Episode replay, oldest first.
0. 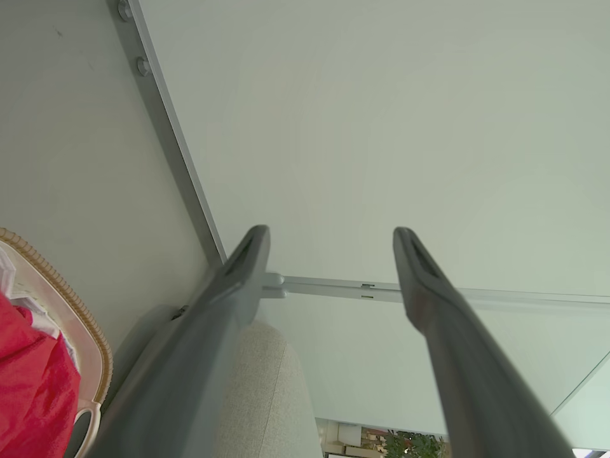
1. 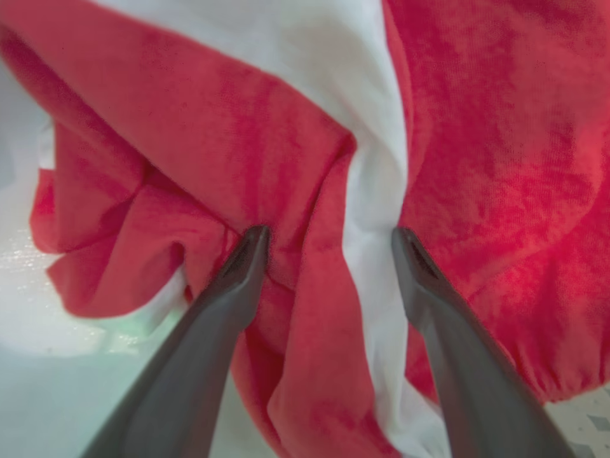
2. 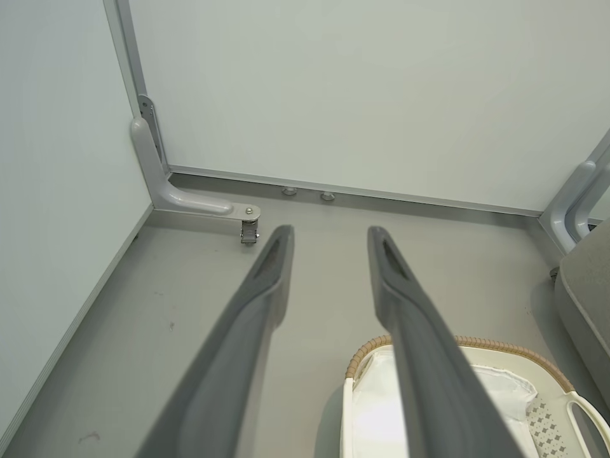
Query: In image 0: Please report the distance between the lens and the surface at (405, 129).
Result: 22.2 in
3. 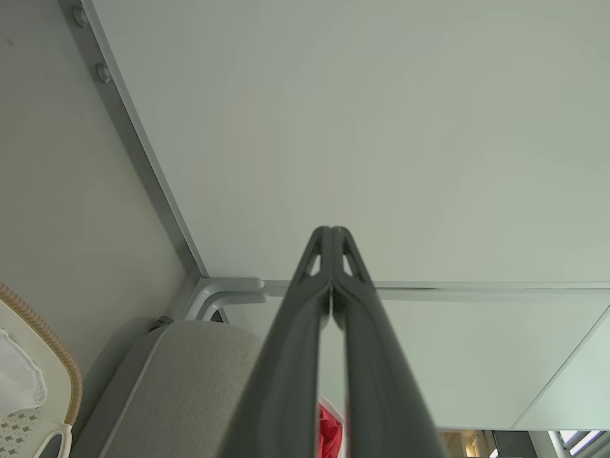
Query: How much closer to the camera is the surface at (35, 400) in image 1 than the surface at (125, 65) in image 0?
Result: 19.5 in
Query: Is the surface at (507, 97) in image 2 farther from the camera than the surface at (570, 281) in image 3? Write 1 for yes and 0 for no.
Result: 0
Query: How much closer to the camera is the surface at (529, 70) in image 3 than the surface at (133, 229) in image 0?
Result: 7.6 in
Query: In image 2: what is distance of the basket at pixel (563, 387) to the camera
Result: 14.4 in
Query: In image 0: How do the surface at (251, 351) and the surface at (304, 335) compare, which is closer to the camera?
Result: the surface at (251, 351)
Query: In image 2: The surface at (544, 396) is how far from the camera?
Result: 15.3 in
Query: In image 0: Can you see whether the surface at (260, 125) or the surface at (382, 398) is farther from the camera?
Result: the surface at (382, 398)
